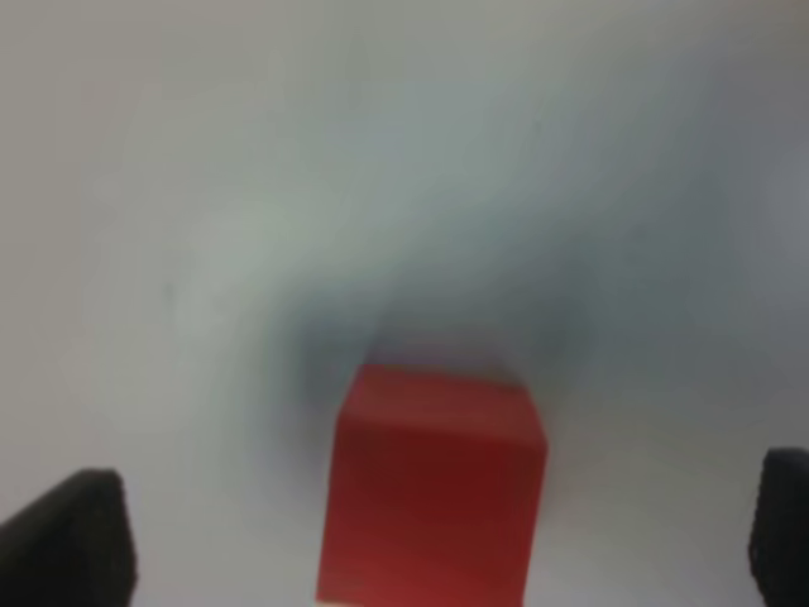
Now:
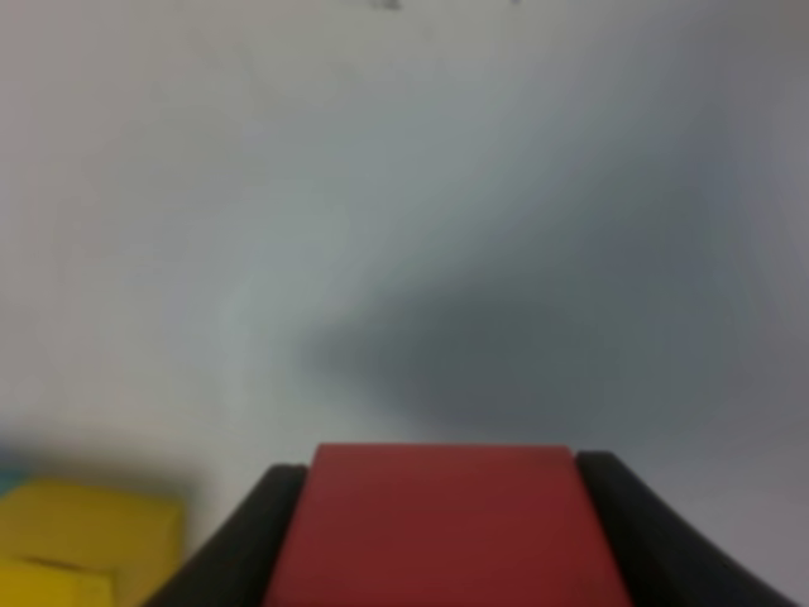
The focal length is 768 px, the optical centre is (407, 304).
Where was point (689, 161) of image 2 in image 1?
out of view
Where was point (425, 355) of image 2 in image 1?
out of view
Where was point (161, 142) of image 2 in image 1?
out of view
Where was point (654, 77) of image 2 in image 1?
out of view
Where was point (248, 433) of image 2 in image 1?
out of view
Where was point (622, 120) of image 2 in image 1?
out of view
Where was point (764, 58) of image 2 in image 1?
out of view
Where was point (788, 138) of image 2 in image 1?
out of view
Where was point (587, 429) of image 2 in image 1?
out of view
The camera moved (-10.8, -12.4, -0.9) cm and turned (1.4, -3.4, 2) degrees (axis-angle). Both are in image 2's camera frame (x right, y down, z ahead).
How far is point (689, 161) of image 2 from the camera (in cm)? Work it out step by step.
Same point in image 1: out of view, so can't triangulate
Depth by eye ≈ 17.9 cm
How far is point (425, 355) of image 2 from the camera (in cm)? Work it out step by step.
Same point in image 1: out of view, so can't triangulate
Depth by eye ≈ 18.8 cm
